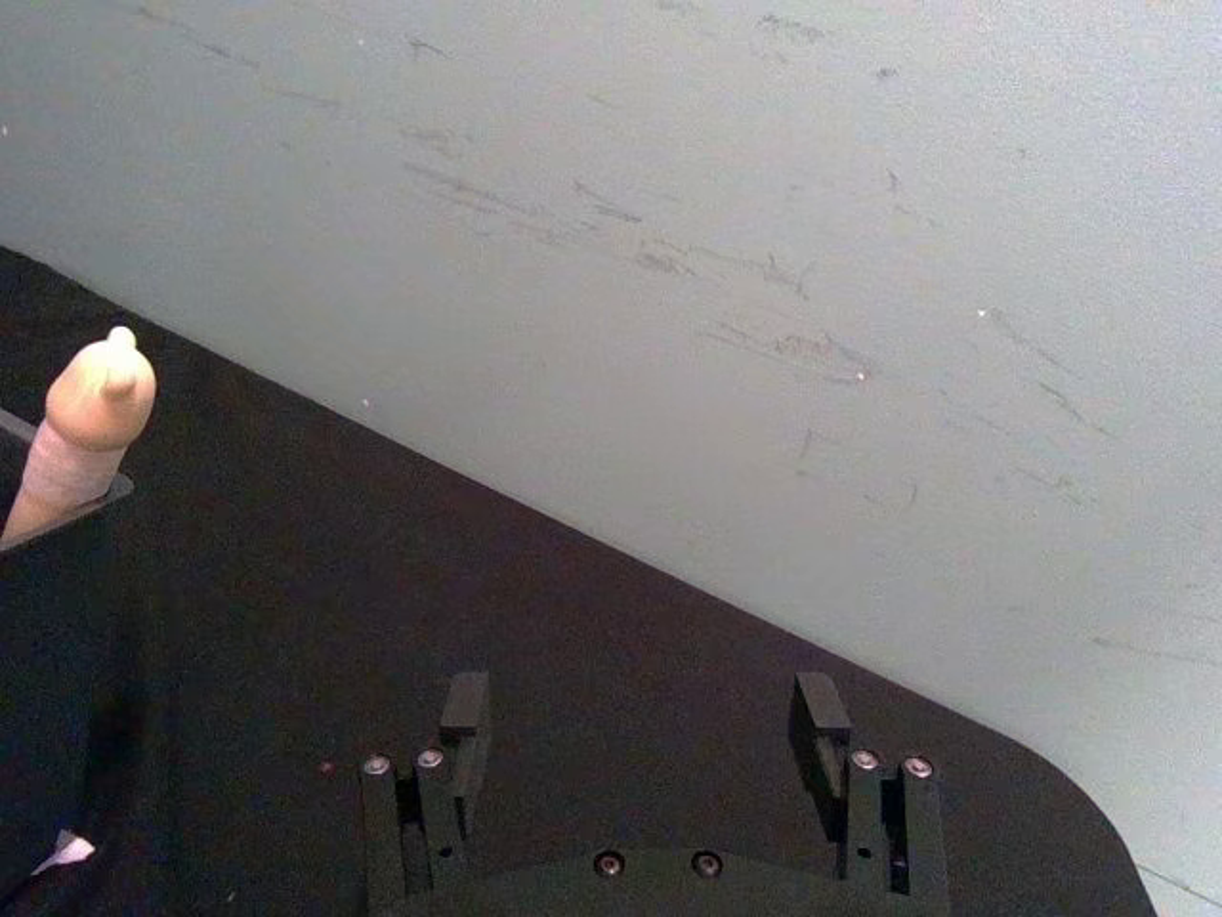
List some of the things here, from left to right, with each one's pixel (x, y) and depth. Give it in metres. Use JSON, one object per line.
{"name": "black box", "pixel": [58, 618], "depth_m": 0.164}
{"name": "beige rubber toy", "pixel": [102, 400], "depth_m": 0.143}

